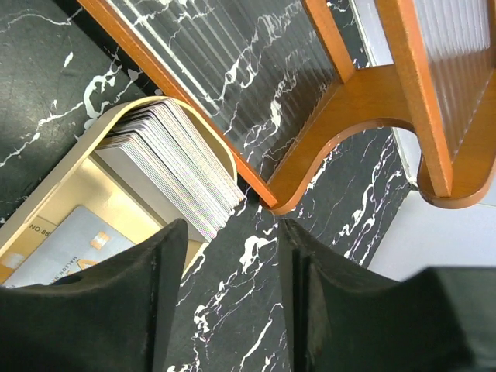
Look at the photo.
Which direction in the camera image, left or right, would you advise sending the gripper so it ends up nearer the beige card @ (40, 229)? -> left
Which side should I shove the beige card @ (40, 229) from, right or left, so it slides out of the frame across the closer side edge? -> right
